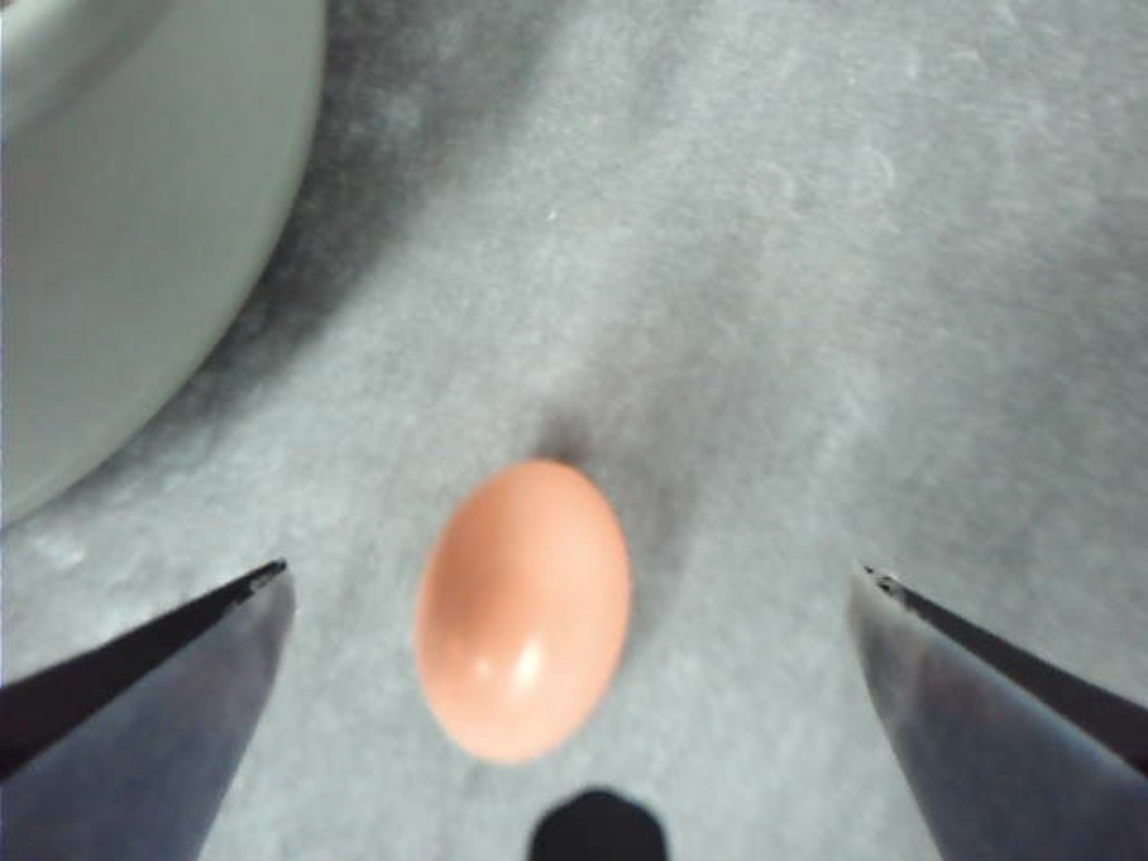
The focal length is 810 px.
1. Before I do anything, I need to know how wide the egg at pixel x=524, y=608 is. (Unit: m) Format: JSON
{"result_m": 0.042}
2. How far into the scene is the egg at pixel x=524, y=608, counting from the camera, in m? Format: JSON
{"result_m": 0.150}
